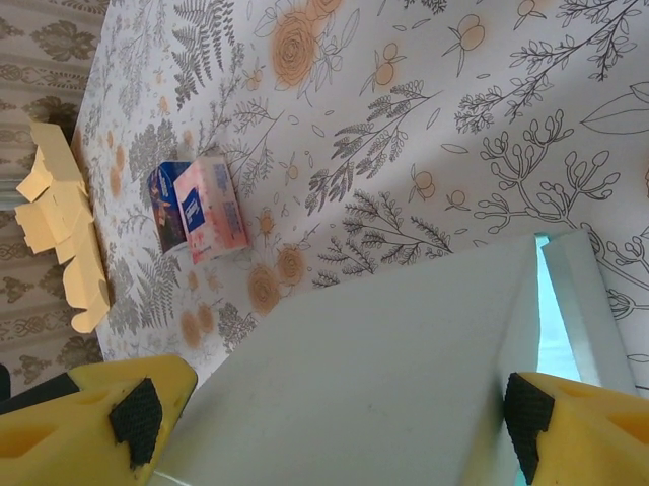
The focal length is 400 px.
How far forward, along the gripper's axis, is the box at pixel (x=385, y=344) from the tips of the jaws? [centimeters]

around 2.9cm

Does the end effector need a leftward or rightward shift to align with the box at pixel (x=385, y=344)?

right

